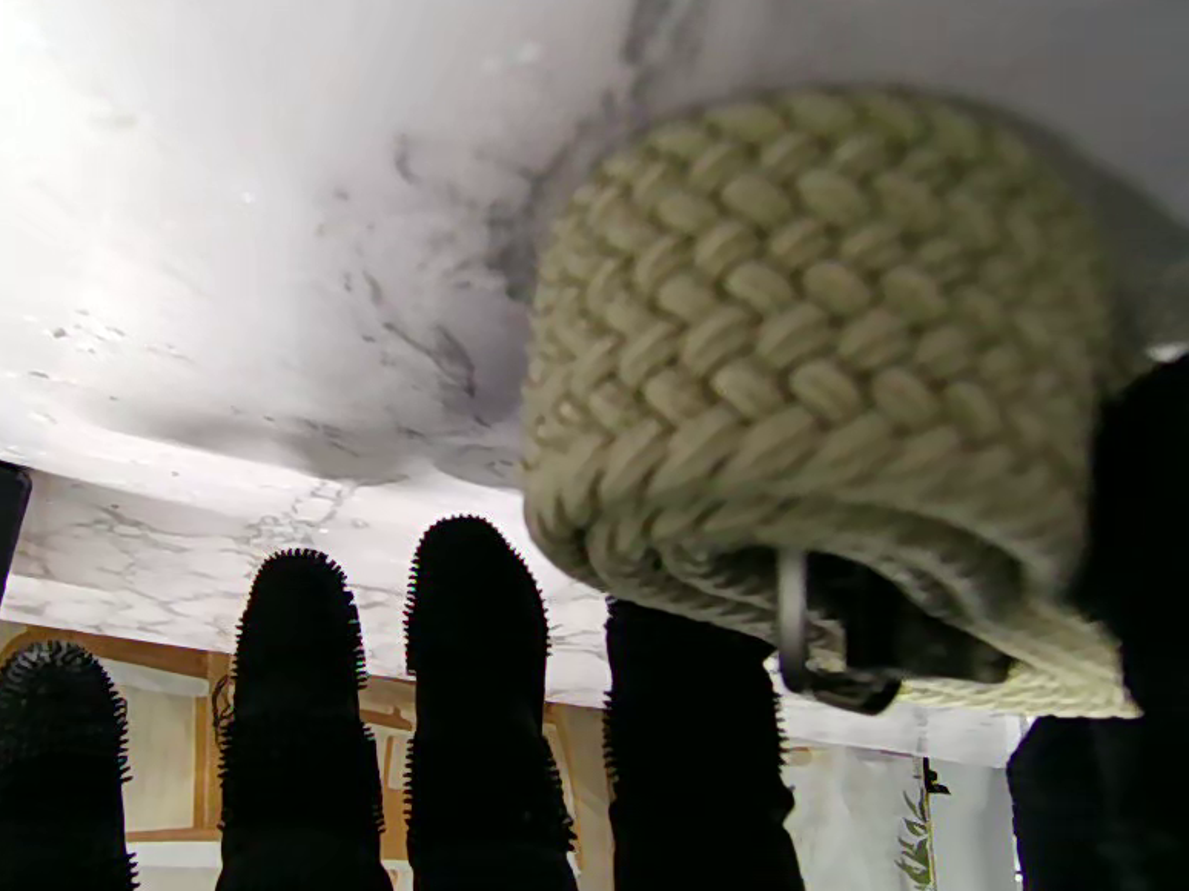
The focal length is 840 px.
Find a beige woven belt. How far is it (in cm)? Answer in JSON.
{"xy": [837, 354], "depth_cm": 5.9}
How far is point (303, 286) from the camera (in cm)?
9.7
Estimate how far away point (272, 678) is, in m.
0.104
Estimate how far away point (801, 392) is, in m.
0.059
